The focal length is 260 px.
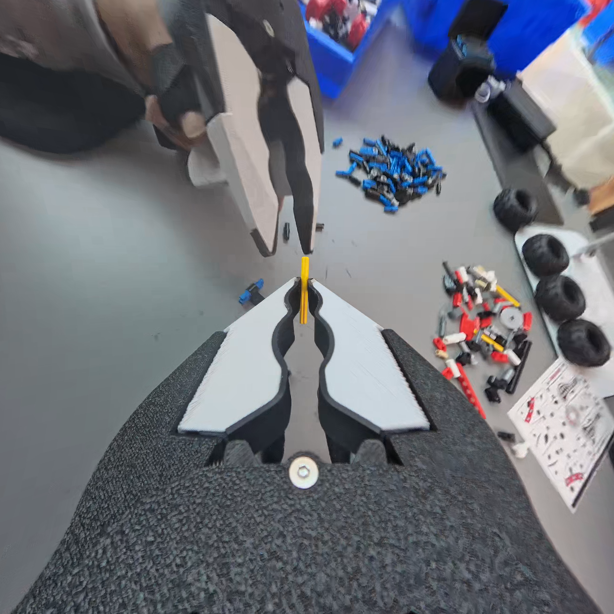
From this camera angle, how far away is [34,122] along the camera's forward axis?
0.612ft

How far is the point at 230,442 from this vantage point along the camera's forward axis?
6.1 centimetres

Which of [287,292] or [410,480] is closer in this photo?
[410,480]

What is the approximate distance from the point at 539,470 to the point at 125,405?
1.203ft

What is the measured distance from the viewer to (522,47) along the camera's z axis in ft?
1.516

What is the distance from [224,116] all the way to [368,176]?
0.739ft

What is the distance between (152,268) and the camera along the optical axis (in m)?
0.198

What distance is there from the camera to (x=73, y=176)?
7.87 inches

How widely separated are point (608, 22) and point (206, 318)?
543.2cm

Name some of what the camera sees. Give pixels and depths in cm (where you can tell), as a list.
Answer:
- dark connector (286, 231): 24.0 cm
- sticker sheet (561, 428): 27.5 cm
- thin yellow axle (304, 292)

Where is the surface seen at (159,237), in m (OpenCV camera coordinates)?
(-0.118, -0.055, 0.206)

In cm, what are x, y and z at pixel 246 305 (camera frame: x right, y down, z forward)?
(-5.0, -0.1, 21.2)

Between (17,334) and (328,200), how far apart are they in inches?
10.42

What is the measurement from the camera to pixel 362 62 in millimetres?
363

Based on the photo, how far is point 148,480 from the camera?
0.177 ft

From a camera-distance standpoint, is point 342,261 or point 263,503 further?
point 342,261

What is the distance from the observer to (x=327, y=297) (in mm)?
116

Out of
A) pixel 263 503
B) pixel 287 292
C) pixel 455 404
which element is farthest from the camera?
pixel 287 292
